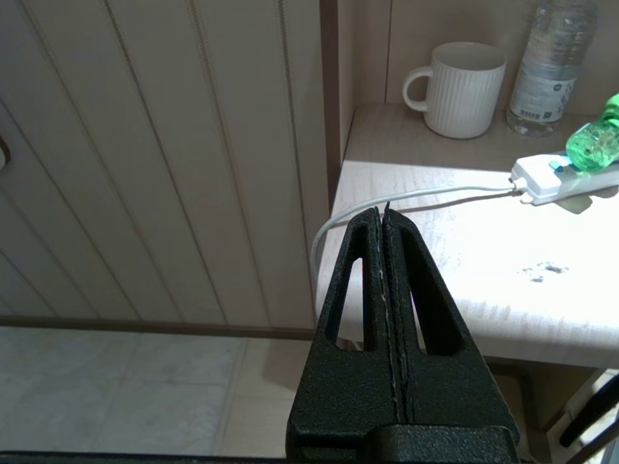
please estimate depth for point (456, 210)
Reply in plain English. Close to 42.0 centimeters.
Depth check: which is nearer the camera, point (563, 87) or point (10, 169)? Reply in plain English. Closer: point (563, 87)
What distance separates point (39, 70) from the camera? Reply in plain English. About 64.5 centimeters from the camera.
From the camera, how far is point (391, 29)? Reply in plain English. I'd estimate 51.4 centimeters.
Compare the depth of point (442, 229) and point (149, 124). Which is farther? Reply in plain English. It's point (149, 124).
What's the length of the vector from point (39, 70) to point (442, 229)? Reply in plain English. Close to 62.1 centimeters.
